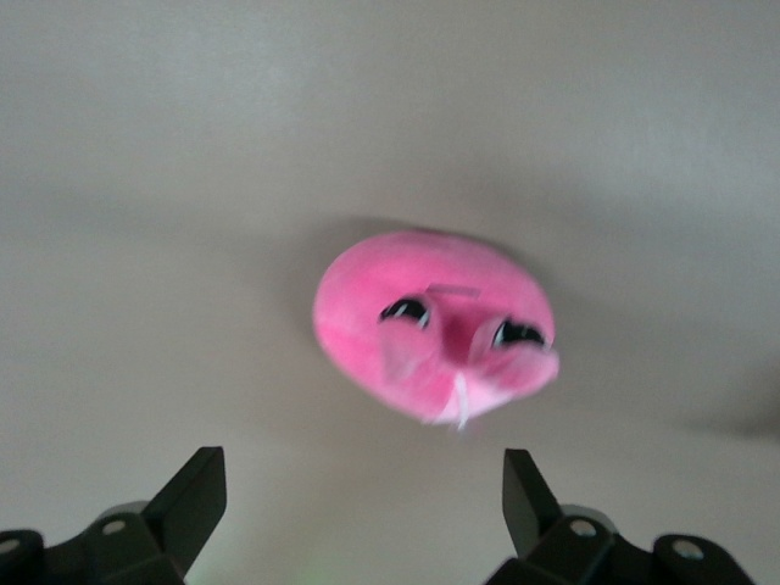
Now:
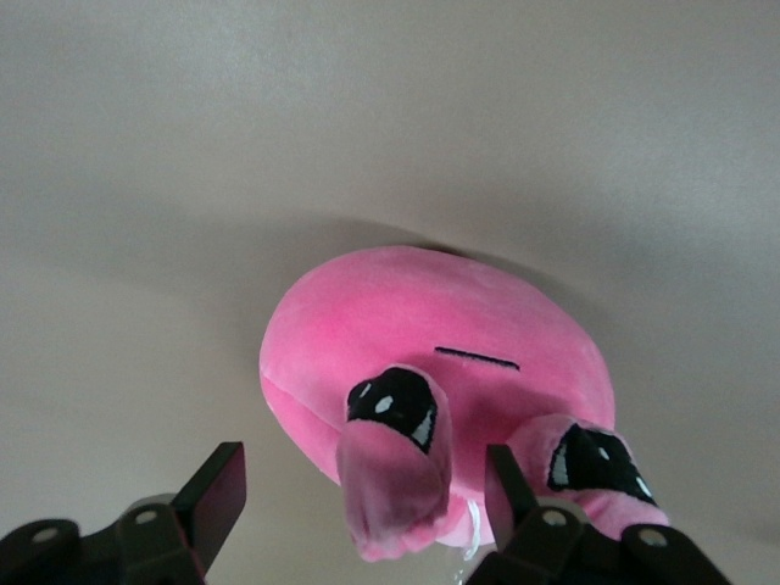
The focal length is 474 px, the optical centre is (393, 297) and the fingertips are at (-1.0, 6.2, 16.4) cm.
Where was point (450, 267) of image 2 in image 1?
[435, 239]
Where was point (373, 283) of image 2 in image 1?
[387, 253]
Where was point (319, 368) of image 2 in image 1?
[359, 307]
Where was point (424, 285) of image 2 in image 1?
[419, 252]
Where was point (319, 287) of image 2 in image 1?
[352, 260]
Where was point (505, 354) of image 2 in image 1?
[469, 287]
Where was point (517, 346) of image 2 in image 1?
[477, 282]
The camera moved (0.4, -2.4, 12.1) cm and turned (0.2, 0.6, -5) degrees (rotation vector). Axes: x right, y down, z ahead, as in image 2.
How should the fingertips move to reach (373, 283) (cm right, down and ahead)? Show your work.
In image 1: (387, 253)
Lens distortion: small
With the camera's turn undone = (387, 253) rotated by (-0.2, -0.6, 5) degrees = (386, 254)
Shift in y = 254 - 283 = -29 px
Pixels from centre = 254 - 297 = -43 px
Depth = (focal length · move down - pixels from centre · move ahead) / shift = (474 · (-2.4) - (-43) · 12.1) / (-29) = (-1137.6 - (-520.3)) / (-29) = -617.3 / (-29) = 21.3 cm
Right of the camera = (x - centre x) · depth / focal length = (373 - 393) · 21.3 / 474 = -0.9 cm
Down from the camera = (y - centre y) · depth / focal length = (283 - 297) · 21.3 / 474 = -0.6 cm
From the fingertips = (right, down, depth) - fingertips = (-0.9, -0.6, 21.3) - (-1.0, 6.2, 16.4) = (0.1, -6.8, 4.9) cm
Between the fingers? no
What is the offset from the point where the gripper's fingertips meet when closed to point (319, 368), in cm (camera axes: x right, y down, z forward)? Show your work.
In image 1: (359, 307)
Lens distortion: small
With the camera's turn undone = (359, 307) rotated by (-0.2, -0.6, 5) degrees = (353, 305)
Shift in y = 305 - 368 = -63 px
Pixels from centre = 305 - 297 = 8 px
Depth = (focal length · move down - pixels from centre · move ahead) / shift = (474 · (-2.4) - 8 · 12.1) / (-63) = (-1137.6 - 96.8) / (-63) = -1234.4 / (-63) = 19.6 cm
Right of the camera = (x - centre x) · depth / focal length = (319 - 393) · 19.6 / 474 = -3.1 cm
Down from the camera = (y - centre y) · depth / focal length = (368 - 297) · 19.6 / 474 = 2.9 cm
From the fingertips = (right, down, depth) - fingertips = (-3.1, 2.9, 19.6) - (-1.0, 6.2, 16.4) = (-2.1, -3.3, 3.2) cm
Between the fingers? no
